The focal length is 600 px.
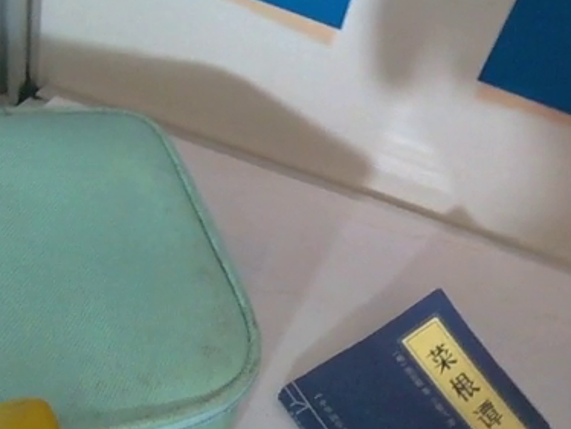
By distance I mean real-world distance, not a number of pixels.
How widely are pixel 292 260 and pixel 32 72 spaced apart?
12.33 inches

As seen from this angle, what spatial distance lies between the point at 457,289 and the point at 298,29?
0.839 ft

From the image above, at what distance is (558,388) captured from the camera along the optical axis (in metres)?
0.420

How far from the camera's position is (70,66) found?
1.889ft

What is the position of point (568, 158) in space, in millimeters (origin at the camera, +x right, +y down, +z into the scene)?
(259, -51, 522)

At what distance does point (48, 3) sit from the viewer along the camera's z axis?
54.6cm

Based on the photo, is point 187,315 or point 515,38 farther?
point 515,38

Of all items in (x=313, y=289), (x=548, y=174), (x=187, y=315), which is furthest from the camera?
(x=548, y=174)

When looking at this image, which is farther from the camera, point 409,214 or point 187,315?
point 409,214

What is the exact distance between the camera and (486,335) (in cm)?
44.5

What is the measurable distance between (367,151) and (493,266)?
0.515ft

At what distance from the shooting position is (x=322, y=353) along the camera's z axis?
1.296 feet

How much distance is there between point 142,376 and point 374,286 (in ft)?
0.804

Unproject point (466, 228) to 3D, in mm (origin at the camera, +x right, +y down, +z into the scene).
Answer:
(181, 14, 585)

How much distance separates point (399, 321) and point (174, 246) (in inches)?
6.44

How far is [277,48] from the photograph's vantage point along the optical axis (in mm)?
525

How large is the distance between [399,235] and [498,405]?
18.6 centimetres

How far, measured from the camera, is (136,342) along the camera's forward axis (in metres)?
0.261

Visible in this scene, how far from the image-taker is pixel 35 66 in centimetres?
57.8

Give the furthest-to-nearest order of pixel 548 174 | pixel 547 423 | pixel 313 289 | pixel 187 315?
pixel 548 174, pixel 313 289, pixel 547 423, pixel 187 315

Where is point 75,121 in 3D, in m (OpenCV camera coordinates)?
(-0.123, -0.055, 0.367)

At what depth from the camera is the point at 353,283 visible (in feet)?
1.497
